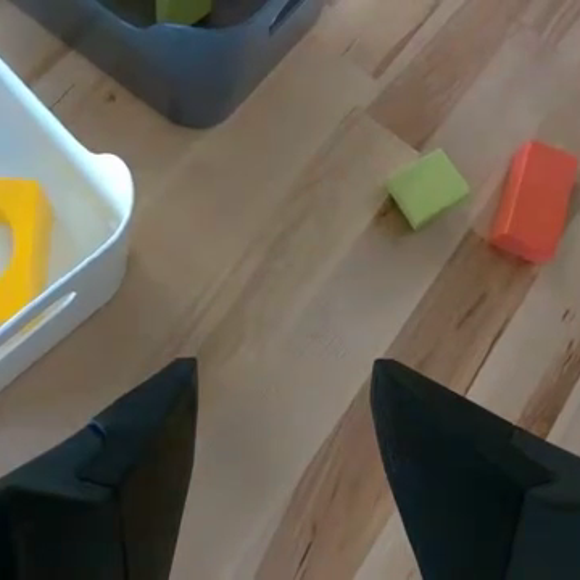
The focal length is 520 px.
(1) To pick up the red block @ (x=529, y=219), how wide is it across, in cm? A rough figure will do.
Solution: about 3 cm
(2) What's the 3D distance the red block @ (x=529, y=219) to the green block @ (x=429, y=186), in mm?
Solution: about 56 mm
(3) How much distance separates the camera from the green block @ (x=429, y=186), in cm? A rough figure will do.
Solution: about 26 cm
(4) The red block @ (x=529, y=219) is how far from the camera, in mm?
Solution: about 267 mm
